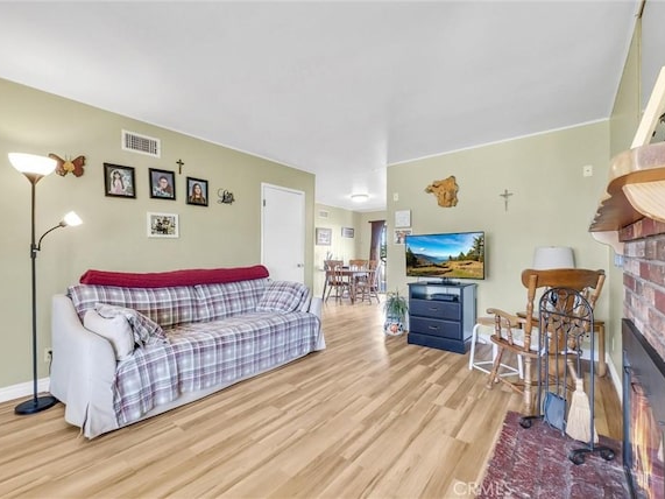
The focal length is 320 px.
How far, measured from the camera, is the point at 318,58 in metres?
2.08

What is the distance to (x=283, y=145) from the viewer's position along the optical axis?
3.73 m

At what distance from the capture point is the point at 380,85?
242 centimetres

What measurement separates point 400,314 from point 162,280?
9.18ft

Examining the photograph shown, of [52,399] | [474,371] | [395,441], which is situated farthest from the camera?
[474,371]

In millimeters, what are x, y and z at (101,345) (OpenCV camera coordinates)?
(-1368, 571, 1852)

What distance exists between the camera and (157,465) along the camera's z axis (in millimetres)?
1595

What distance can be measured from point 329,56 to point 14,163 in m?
2.15

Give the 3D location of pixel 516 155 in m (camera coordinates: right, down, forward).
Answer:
(2.03, -1.03, 3.55)

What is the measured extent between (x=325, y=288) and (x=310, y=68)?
5.56 meters

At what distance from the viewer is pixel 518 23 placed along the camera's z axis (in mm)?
1783

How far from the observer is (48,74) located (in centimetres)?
224

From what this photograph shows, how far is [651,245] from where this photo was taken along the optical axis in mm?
996

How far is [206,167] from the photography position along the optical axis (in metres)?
3.59

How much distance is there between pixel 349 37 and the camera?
1.89m

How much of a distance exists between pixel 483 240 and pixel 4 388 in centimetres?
443

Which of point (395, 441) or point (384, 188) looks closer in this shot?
point (395, 441)

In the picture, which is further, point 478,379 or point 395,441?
point 478,379

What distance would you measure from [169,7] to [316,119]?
154 centimetres

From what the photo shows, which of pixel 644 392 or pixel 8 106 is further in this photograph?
pixel 8 106

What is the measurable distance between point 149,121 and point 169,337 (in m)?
2.11

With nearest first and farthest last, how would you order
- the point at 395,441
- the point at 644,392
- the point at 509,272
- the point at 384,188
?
1. the point at 644,392
2. the point at 395,441
3. the point at 509,272
4. the point at 384,188

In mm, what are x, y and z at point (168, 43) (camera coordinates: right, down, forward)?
(-1006, -1257, 1922)
